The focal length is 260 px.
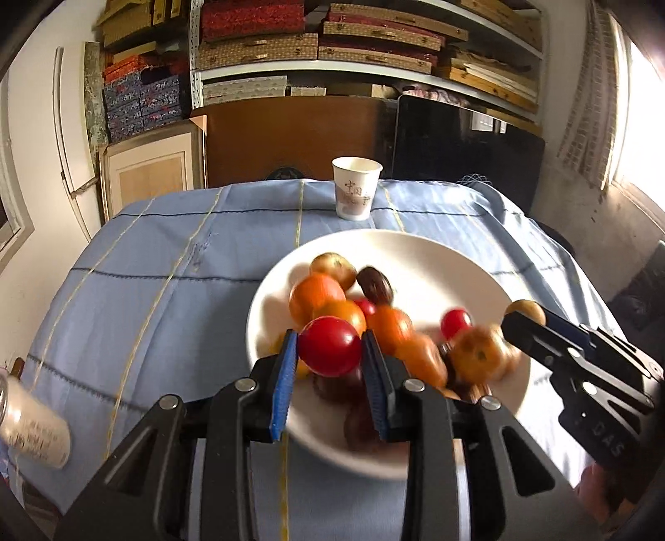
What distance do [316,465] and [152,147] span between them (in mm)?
1319

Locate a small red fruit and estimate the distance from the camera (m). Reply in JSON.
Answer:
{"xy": [329, 346], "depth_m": 0.114}

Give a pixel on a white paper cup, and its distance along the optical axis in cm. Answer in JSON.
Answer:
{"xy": [356, 192], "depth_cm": 35.2}

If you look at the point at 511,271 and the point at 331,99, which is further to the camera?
the point at 331,99

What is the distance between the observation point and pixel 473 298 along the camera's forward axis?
25.1 centimetres

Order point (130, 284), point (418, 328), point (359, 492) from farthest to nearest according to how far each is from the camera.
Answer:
point (130, 284) → point (418, 328) → point (359, 492)

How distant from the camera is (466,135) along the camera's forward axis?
967mm

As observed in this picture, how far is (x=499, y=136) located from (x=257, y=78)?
121.9cm

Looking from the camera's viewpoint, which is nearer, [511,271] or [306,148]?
[511,271]

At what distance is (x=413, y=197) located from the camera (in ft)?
1.49

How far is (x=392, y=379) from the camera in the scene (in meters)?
0.09

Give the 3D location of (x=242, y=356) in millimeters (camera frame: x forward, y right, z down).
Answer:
(205, -75, 71)

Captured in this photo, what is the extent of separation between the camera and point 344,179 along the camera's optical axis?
342 mm

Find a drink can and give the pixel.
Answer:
[31,425]

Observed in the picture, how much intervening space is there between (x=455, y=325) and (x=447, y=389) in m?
0.07

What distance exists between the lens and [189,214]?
0.39 m

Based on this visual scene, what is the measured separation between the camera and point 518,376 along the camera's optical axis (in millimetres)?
159

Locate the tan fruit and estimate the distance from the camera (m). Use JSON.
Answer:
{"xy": [525, 309], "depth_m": 0.114}

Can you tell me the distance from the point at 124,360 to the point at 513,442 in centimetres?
29.0

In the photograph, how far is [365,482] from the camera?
0.434 ft

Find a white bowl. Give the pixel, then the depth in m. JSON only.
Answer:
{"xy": [475, 270], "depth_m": 0.258}

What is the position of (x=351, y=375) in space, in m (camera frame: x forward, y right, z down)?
(0.157, 0.015, 0.065)
